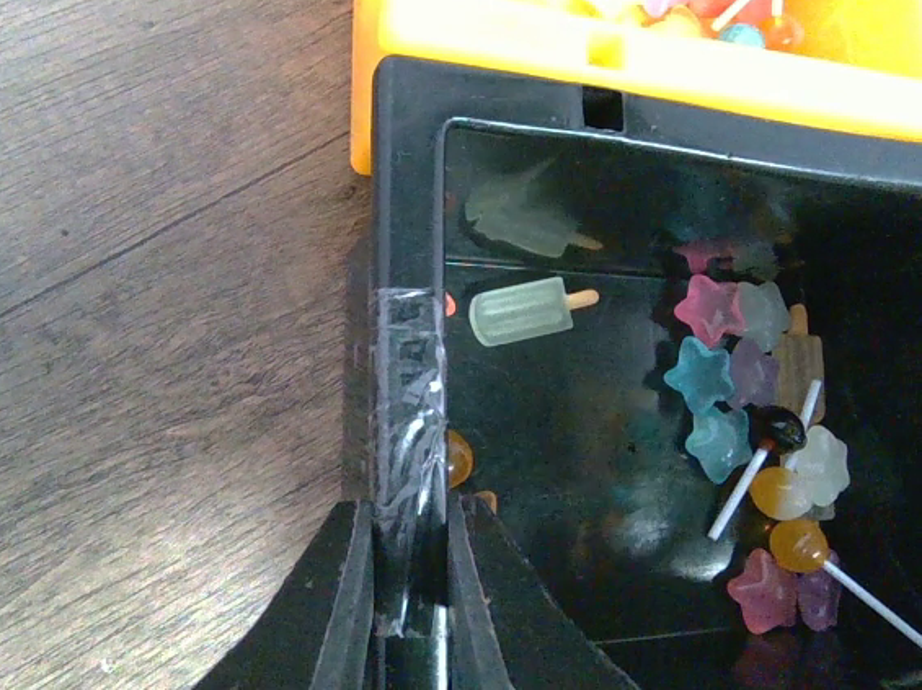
**Question:** Is the part of the orange bin at pixel (851, 79) lost if only the left half of the frame is kept?
**Answer:** Yes.

**Question:** Would panning the wrist camera slightly right bring the orange bin at pixel (851, 79) nearer the image centre?
**Answer:** Yes.

